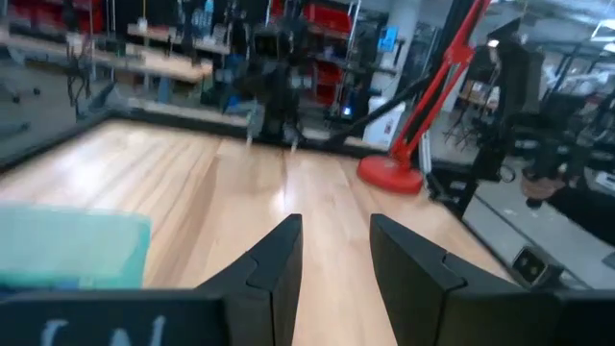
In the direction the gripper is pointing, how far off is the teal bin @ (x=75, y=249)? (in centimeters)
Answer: about 15.6 cm
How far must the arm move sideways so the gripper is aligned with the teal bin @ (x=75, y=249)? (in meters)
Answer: left 0.235 m
